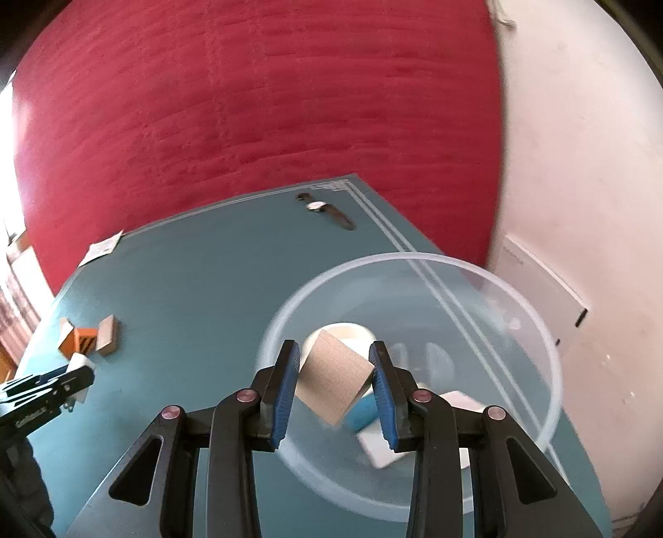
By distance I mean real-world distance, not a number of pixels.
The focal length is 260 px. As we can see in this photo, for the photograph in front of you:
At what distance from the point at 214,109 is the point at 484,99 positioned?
28.09 inches

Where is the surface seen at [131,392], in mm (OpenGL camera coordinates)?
(-195, -110, -176)

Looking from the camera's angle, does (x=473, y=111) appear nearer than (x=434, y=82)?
No

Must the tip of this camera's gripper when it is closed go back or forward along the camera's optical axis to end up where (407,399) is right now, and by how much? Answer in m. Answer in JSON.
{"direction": "back", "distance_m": 0.054}

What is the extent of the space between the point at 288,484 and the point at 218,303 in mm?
205

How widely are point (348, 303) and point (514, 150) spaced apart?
773 millimetres

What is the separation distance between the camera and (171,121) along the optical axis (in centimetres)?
42.8

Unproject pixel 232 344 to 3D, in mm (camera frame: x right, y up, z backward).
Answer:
(-92, -61, -221)

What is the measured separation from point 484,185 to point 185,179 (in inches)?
33.30

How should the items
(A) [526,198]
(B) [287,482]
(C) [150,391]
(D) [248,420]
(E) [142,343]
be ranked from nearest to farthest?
(D) [248,420], (B) [287,482], (C) [150,391], (E) [142,343], (A) [526,198]

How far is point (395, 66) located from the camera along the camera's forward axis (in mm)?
436

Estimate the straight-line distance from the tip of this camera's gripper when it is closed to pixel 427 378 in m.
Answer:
0.094

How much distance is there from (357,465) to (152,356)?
0.731 feet

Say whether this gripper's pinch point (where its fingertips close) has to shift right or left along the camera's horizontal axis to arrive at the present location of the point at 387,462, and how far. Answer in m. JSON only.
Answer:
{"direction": "right", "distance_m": 0.033}

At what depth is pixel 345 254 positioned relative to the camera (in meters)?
0.318

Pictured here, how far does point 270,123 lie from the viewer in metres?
0.489

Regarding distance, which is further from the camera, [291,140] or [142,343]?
[291,140]

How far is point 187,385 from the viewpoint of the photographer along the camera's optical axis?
7.33 inches

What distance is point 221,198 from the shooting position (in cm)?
56.4

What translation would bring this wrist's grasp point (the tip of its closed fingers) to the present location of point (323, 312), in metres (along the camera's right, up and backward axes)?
(-0.008, 0.008, -0.093)

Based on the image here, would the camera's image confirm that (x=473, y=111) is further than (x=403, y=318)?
Yes

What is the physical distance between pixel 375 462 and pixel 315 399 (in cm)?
7.0

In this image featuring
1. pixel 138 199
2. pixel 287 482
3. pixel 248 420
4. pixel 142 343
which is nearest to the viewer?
pixel 248 420

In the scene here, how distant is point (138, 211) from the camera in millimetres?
522

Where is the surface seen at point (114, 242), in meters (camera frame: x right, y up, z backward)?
(-0.554, 0.094, -0.477)

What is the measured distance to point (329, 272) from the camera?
0.770ft

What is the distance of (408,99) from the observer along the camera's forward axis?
49.0 cm
